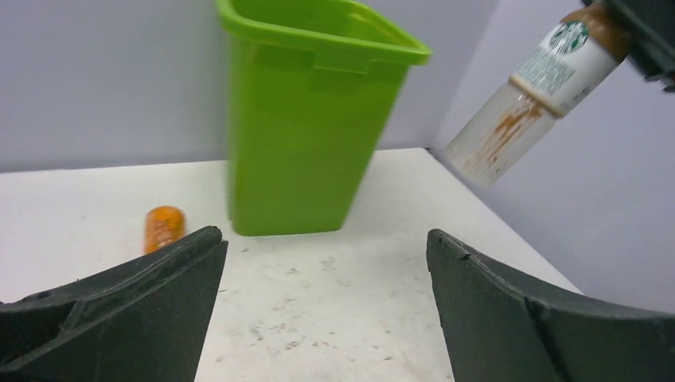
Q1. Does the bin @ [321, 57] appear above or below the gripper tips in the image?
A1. In the image, the bin @ [321, 57] is above the gripper tips.

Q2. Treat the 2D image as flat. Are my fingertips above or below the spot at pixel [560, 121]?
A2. The fingertips appear below the spot at pixel [560, 121] in the 2D image.

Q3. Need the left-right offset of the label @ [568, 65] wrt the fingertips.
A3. Roughly 16.3 centimeters right for the label @ [568, 65].

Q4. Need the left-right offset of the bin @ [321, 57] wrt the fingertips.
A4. Roughly 1.6 centimeters left for the bin @ [321, 57].

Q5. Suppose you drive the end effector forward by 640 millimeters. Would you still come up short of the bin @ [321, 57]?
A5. no

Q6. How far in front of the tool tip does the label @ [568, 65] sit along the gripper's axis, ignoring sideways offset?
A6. 13.7 centimeters forward.

